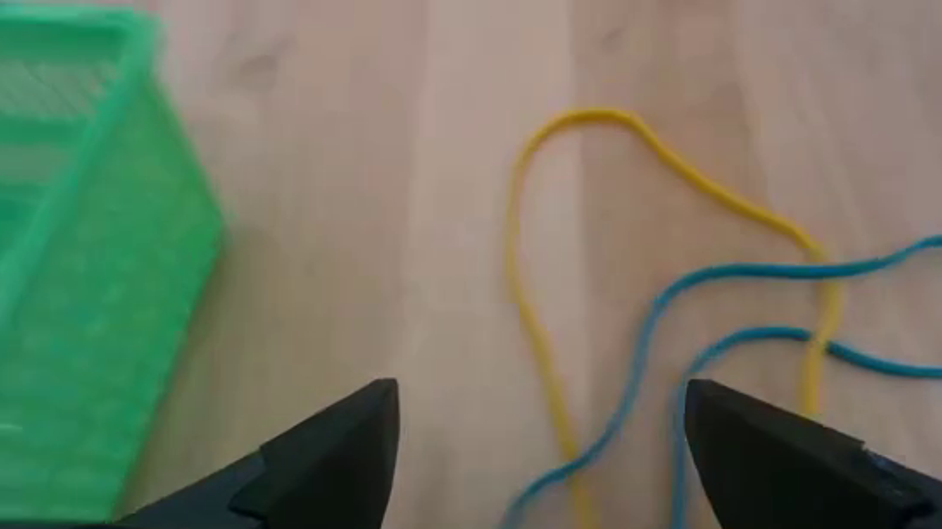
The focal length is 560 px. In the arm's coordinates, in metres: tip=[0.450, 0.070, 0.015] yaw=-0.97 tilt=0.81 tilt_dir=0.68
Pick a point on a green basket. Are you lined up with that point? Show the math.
Green basket: pixel (43, 257)
Going straight down, the gripper lands at: (549, 436)
Offset right in the image ≈ -0.080 m
Offset up in the image ≈ 0.017 m
Image right, in the arm's axes = (cos(yaw), sin(yaw)) = (cos(-0.97), sin(-0.97)) = (0.565, -0.825)
Image up, in the arm's axes = (-sin(yaw), cos(yaw)) = (0.825, 0.565)
Move = offset right * image right + offset up * image up = -0.080 * (0.565, -0.825) + 0.017 * (0.825, 0.565) = (-0.031, 0.076) m
Goal = tip + move = (0.450, 0.070) + (-0.031, 0.076) = (0.419, 0.146) m
Distance to move = sqrt((-0.031)^2 + 0.076^2) = 0.082 m
Lined up (within 0.02 m)? 0.082 >= 0.02, so no
